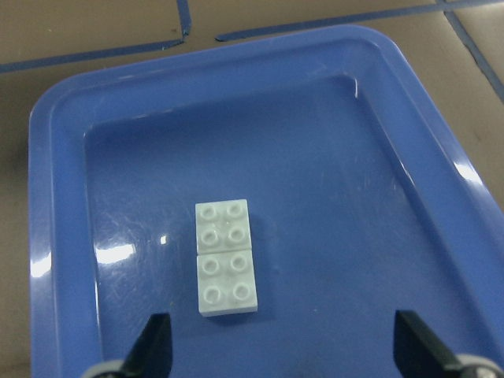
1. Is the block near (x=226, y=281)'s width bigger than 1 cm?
yes
